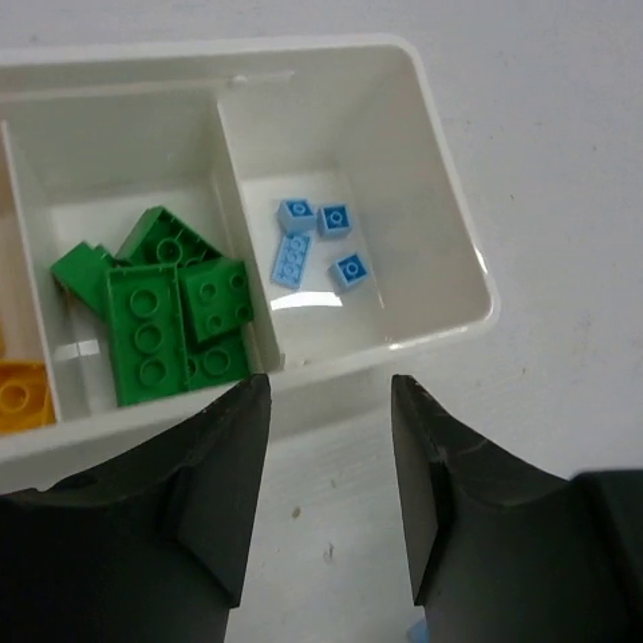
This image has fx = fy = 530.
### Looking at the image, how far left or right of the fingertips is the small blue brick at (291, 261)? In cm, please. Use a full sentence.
The lateral shift required before the jaws line up with the small blue brick at (291, 261) is 3.0 centimetres left.

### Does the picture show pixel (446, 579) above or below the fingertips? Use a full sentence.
Pixel (446, 579) appears below the fingertips in the picture.

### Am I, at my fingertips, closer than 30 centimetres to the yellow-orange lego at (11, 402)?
yes

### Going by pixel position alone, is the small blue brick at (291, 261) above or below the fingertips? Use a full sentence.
The small blue brick at (291, 261) appears above the fingertips in the camera image.

